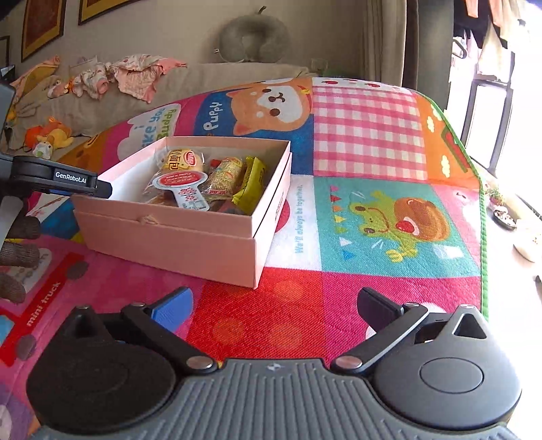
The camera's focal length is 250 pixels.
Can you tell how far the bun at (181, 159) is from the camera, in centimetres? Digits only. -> 29.5
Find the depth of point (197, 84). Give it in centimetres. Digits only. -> 92.3
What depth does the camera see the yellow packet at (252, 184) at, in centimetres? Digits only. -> 26.7
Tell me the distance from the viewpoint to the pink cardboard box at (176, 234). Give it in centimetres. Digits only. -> 18.6
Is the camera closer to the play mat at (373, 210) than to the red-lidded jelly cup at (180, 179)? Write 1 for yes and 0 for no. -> 0
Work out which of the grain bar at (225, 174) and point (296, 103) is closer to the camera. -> grain bar at (225, 174)
